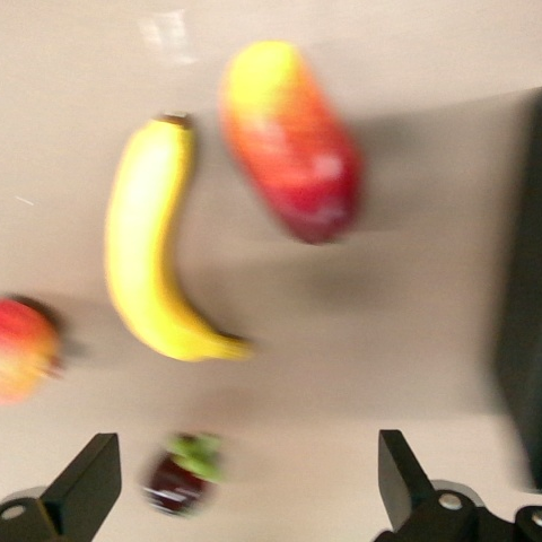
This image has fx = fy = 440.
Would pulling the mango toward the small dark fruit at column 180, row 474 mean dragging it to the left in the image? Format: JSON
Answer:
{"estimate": "yes"}
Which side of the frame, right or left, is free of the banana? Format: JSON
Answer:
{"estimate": "right"}
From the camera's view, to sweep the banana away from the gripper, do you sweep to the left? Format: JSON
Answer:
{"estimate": "yes"}
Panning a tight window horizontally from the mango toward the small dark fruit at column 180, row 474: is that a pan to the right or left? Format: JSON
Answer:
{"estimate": "left"}
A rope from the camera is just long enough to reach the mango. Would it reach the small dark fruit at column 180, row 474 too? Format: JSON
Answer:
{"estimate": "no"}
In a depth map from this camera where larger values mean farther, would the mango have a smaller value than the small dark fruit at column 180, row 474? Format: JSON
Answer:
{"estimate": "yes"}
